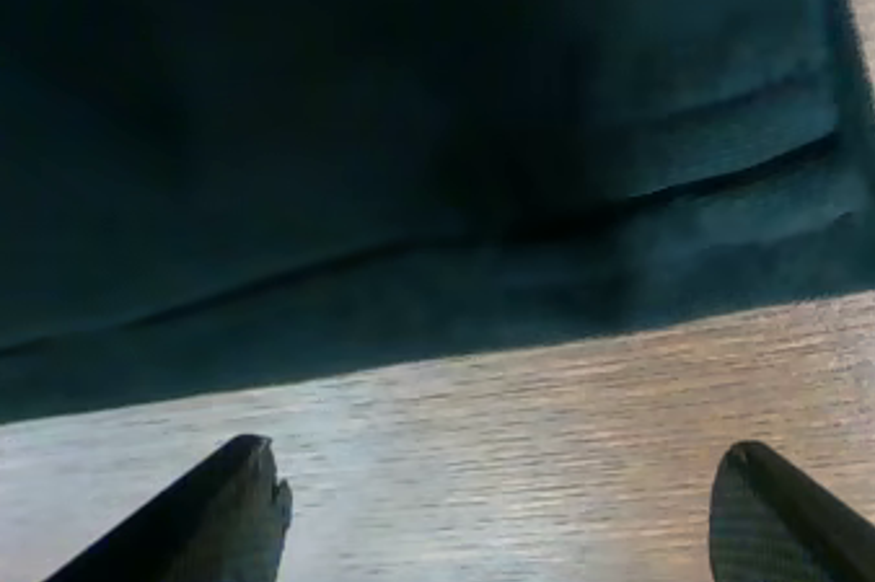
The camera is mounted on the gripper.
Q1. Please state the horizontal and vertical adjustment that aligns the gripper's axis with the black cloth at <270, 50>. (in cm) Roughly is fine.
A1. It's 3 cm to the left and 4 cm up in the gripper's frame.

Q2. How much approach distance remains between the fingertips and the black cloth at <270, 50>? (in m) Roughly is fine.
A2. Estimated 0.04 m.

